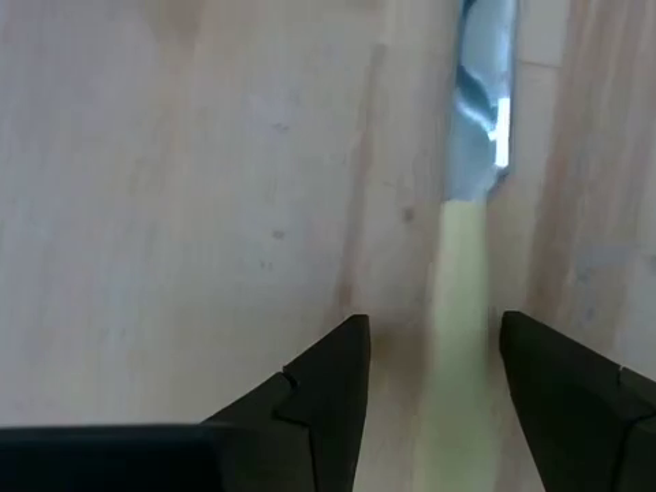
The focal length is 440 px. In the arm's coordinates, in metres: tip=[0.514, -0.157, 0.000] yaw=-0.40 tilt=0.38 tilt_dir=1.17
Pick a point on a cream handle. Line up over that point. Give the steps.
Cream handle: pixel (463, 340)
Spot straight below the gripper: (432, 327)
Offset right in the image ~ 0.008 m
Offset up in the image ~ -0.003 m
Image right, in the arm's axes = (cos(yaw), sin(yaw)) = (cos(-0.40), sin(-0.40)) = (0.921, -0.389)
Image up, in the arm's axes = (-sin(yaw), cos(yaw)) = (0.389, 0.921)
Move = offset right * image right + offset up * image up = 0.008 * (0.921, -0.389) + (-0.003) * (0.389, 0.921) = (0.006, -0.006) m
New position = tip + move = (0.514, -0.157) + (0.006, -0.006) = (0.520, -0.163) m
Distance to move = sqrt(0.006**2 + (-0.006)**2) = 0.008 m
Lined up before the move (within 0.02 m)? 0.008 < 0.02, so yes
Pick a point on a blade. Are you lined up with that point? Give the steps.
Blade: pixel (483, 94)
Spot straight below the gripper: (432, 327)
Offset right in the image ~ 0.012 m
Offset up in the image ~ 0.056 m
Image right, in the arm's axes = (cos(yaw), sin(yaw)) = (cos(-0.40), sin(-0.40)) = (0.921, -0.389)
Image up, in the arm's axes = (-sin(yaw), cos(yaw)) = (0.389, 0.921)
Move = offset right * image right + offset up * image up = 0.012 * (0.921, -0.389) + 0.056 * (0.389, 0.921) = (0.033, 0.047) m
New position = tip + move = (0.514, -0.157) + (0.033, 0.047) = (0.547, -0.110) m
Distance to move = sqrt(0.033**2 + 0.047**2) = 0.057 m
Lined up (within 0.02 m)? 0.057 >= 0.02, so no
